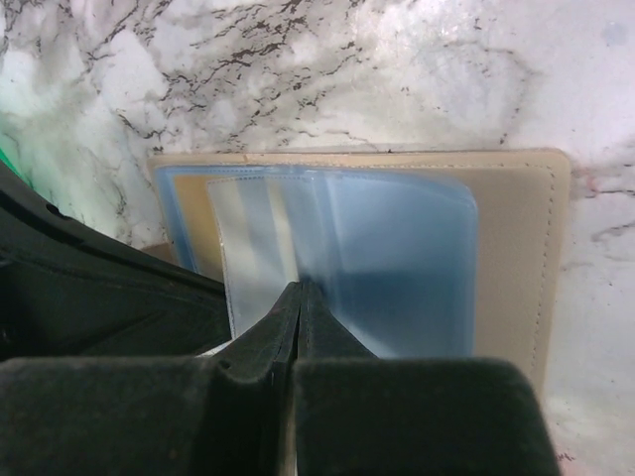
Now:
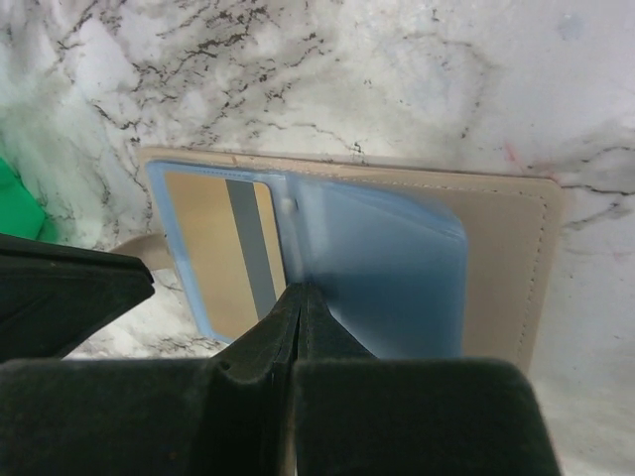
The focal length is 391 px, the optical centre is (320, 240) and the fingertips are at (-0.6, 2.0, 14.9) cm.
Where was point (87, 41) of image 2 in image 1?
[118, 51]
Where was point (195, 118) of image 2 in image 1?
[223, 126]
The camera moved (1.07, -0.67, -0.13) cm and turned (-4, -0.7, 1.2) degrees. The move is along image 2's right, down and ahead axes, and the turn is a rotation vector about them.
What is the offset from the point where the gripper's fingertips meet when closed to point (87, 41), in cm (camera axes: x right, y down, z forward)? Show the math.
In image 1: (118, 51)
Lens distortion: small
With the camera's turn undone = (118, 51) rotated by (4, 0.7, -1.2) degrees = (112, 22)
Parallax in x = 112 - 87 = 25 px
Pixels from centre = 112 - 320 = -208 px
Depth = (focal length * move right - pixels from centre * move ahead) / parallax = (391 * 1.07 - (-208) * (-0.13)) / 25 = (418.37 - 27.04) / 25 = 391.33 / 25 = 15.7 cm
Right of the camera ≈ -9.5 cm
Down from the camera ≈ -8.2 cm
From the fingertips = (right, down, depth) - fingertips = (-9.5, -8.2, 15.7) - (-0.6, 2.0, 14.9) = (-8.9, -10.2, 0.8) cm
Between the fingers? no
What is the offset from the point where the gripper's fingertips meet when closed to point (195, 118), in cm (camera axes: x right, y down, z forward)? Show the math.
In image 1: (223, 126)
Lens distortion: small
With the camera's turn undone = (223, 126) rotated by (4, 0.7, -1.2) degrees = (223, 98)
Parallax in x = 223 - 195 = 28 px
Pixels from centre = 223 - 320 = -97 px
Depth = (focal length * move right - pixels from centre * move ahead) / parallax = (391 * 1.07 - (-97) * (-0.13)) / 28 = (418.37 - 12.61) / 28 = 405.76 / 28 = 14.5 cm
Right of the camera = (x - centre x) * depth / focal length = (195 - 320) * 14.5 / 391 = -4.6 cm
Down from the camera = (y - centre y) * depth / focal length = (118 - 240) * 14.5 / 391 = -4.5 cm
From the fingertips = (right, down, depth) - fingertips = (-4.6, -4.5, 14.5) - (-0.6, 2.0, 14.9) = (-4.0, -6.5, -0.4) cm
Between the fingers? no
